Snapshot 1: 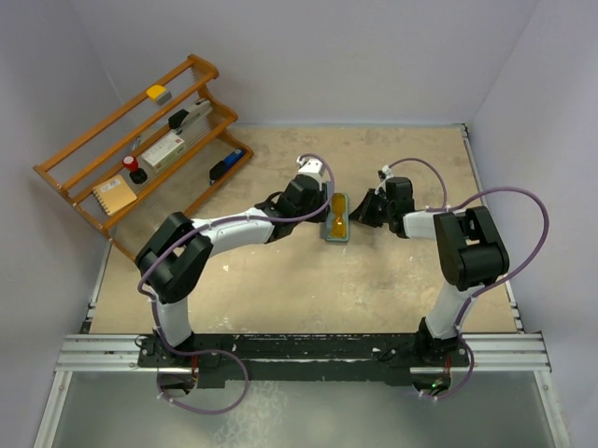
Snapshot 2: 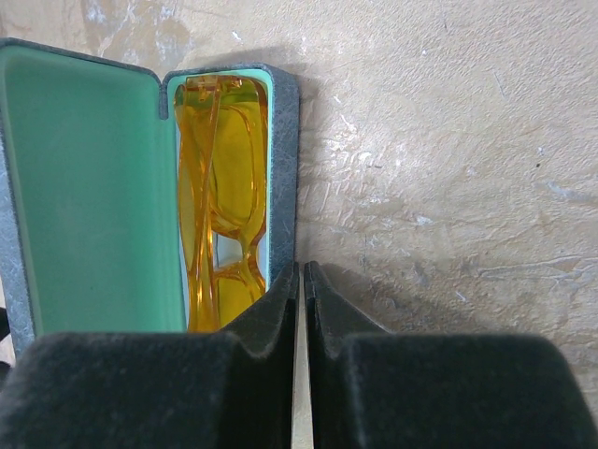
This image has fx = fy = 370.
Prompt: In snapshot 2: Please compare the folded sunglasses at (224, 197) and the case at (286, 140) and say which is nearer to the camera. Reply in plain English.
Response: Should be the case.

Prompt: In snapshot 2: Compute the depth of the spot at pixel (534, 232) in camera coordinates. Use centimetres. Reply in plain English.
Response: Roughly 10.4 cm.

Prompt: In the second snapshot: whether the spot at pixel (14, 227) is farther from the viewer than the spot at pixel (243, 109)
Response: no

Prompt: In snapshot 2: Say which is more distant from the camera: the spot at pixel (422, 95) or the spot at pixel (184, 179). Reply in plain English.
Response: Looks like the spot at pixel (184, 179).

